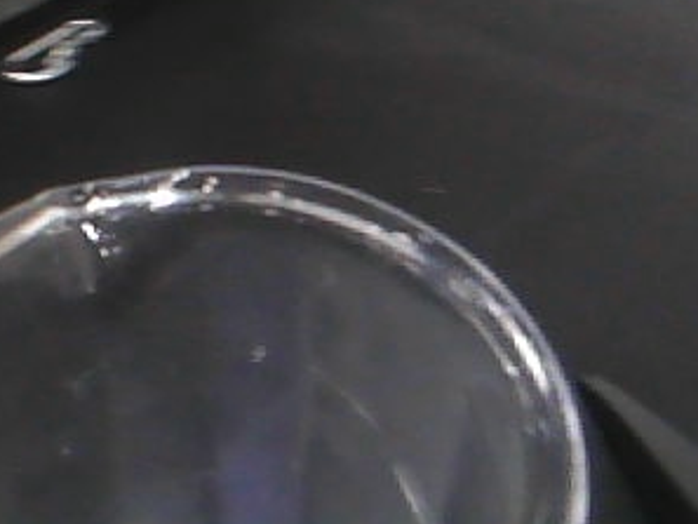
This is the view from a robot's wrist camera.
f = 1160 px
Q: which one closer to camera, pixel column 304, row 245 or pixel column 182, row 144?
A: pixel column 304, row 245
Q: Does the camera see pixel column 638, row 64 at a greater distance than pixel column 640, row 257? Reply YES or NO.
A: YES
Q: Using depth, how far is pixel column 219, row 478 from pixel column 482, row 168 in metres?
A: approximately 0.599 m
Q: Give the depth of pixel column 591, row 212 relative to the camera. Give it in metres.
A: approximately 0.681 m
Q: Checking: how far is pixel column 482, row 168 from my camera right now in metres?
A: approximately 0.716 m
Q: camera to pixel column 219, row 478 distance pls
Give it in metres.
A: approximately 0.130 m
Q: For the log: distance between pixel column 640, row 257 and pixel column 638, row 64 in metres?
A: approximately 0.207 m
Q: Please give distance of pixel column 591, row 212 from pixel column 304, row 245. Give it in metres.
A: approximately 0.578 m
